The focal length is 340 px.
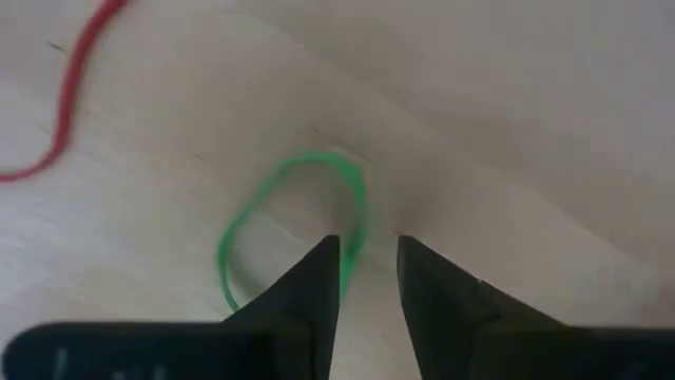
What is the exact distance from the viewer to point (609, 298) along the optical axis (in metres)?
0.123

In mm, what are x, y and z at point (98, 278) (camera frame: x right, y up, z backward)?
(-80, -30, -114)

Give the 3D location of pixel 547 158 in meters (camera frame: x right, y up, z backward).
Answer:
(0.064, 0.009, -0.103)

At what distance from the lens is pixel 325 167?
10.2 centimetres

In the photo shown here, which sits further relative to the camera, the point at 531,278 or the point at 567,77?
the point at 531,278

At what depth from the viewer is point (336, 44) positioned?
90mm

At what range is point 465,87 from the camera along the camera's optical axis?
9.5 cm

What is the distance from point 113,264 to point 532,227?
138 mm

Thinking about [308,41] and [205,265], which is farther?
[205,265]

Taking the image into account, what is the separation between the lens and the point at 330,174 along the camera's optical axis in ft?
0.337

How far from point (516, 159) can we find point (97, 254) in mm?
136

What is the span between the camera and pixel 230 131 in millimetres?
97

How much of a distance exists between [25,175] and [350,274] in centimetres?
10.3

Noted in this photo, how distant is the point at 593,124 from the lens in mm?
99

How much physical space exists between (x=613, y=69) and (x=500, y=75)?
32mm

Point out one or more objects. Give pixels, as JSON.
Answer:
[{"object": "small green rubber band", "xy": [290, 226]}]

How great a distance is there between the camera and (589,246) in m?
0.115

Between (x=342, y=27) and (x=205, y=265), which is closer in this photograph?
(x=342, y=27)
